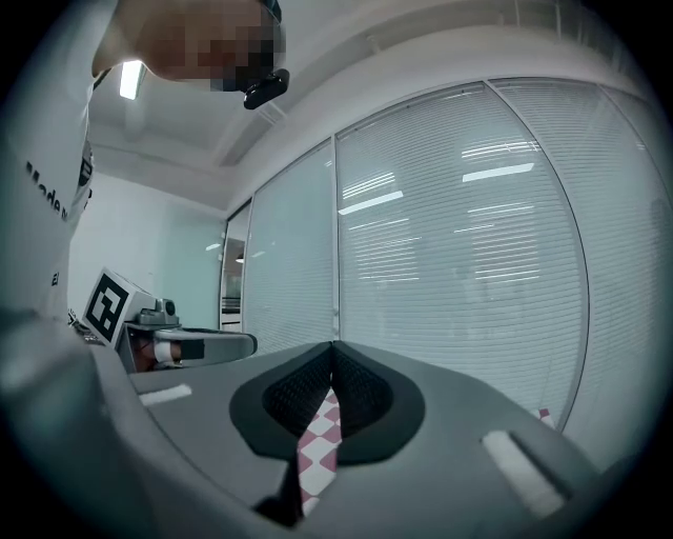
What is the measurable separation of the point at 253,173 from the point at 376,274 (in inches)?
88.56

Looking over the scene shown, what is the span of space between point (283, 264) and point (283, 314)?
368 mm

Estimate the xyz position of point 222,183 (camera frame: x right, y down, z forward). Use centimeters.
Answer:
(-212.8, -155.1, 239.7)

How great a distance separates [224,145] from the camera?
201.4cm

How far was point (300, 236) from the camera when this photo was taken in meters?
1.10

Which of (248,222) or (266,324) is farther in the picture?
(248,222)

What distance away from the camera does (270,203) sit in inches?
57.55

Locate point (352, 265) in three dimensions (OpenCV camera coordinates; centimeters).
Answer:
(8.5, -0.5, 81.2)

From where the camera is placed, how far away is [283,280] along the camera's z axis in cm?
114.4

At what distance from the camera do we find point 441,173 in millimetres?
606

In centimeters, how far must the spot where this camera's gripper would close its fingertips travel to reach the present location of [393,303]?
62.1

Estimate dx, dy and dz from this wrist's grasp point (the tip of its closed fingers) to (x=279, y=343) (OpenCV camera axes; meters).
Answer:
(-0.424, 0.528, 0.987)

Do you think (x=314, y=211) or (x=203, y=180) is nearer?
(x=314, y=211)

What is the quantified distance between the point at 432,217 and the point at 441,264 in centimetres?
21.2

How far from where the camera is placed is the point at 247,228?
1.70 m

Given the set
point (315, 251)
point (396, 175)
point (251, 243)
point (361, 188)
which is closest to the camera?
point (396, 175)

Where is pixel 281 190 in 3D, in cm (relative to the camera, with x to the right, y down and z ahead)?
(-52.0, -72.5, 137.5)

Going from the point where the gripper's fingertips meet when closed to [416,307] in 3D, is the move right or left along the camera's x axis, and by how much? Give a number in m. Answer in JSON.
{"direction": "right", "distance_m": 0.338}

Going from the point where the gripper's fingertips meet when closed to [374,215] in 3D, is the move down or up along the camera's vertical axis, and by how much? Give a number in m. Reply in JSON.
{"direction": "up", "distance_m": 0.317}

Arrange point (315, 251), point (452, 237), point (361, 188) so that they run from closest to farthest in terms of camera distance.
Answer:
point (452, 237) → point (361, 188) → point (315, 251)

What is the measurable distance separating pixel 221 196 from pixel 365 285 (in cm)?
308.8

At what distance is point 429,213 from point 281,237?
3.471 feet

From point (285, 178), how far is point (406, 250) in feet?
4.32

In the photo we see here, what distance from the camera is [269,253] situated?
1.32 metres

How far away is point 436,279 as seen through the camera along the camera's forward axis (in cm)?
57.5

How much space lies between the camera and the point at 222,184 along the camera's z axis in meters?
2.40
